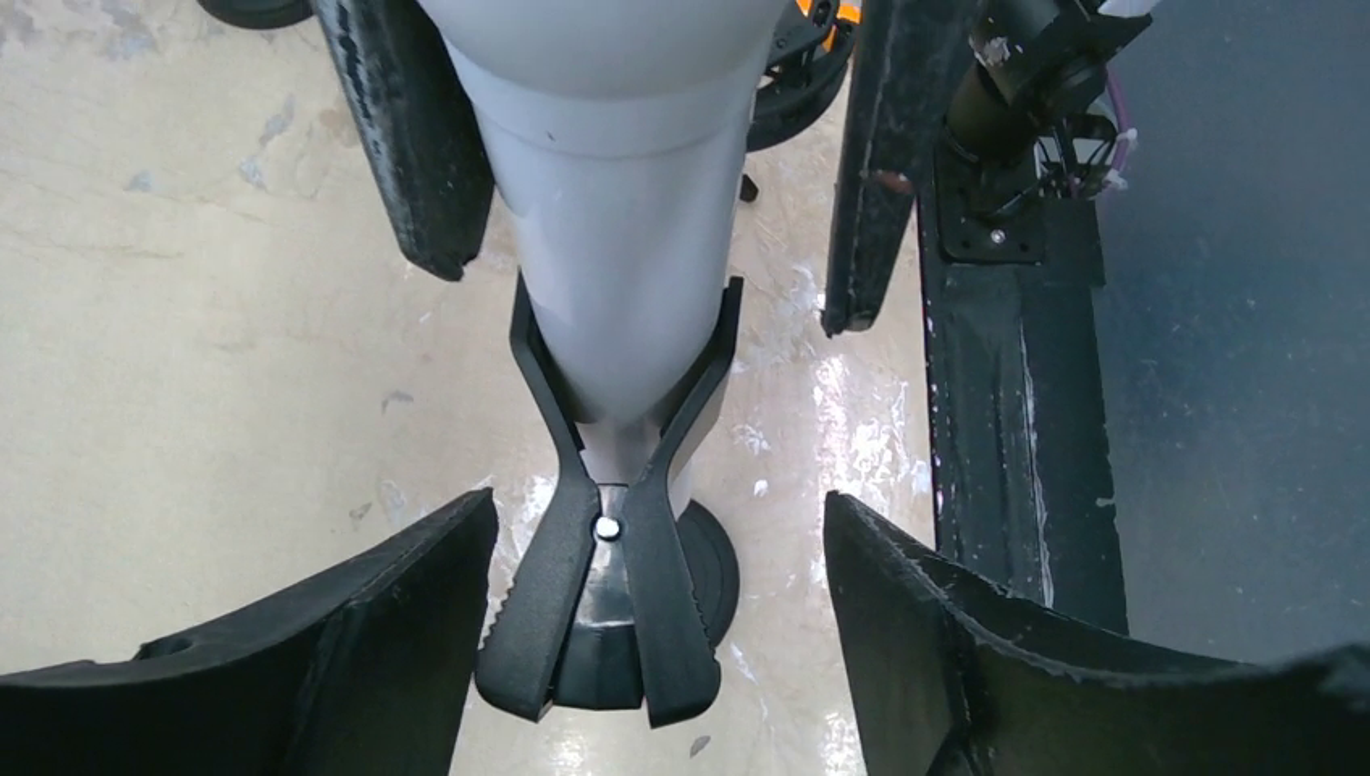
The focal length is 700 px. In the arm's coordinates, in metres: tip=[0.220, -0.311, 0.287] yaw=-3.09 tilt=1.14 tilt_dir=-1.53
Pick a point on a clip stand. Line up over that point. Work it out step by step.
Clip stand: pixel (621, 605)
Spot straight below the gripper: (658, 508)
Offset right in the image ≈ -0.005 m
Offset up in the image ≈ -0.020 m
Image right, in the arm's axes = (cos(yaw), sin(yaw)) = (cos(-3.09), sin(-3.09)) = (-0.999, -0.052)
Image up, in the arm's axes = (-sin(yaw), cos(yaw)) = (0.052, -0.999)
Move = offset right * image right + offset up * image up = -0.005 * (-0.999, -0.052) + (-0.020) * (0.052, -0.999) = (0.004, 0.020) m
New position = tip + move = (0.220, -0.311) + (0.004, 0.020) = (0.224, -0.291) m
Length of the move = sqrt(0.004^2 + 0.020^2) = 0.02040 m
Lined up to begin with (within 0.02 m)? 0.02040 >= 0.02, so no
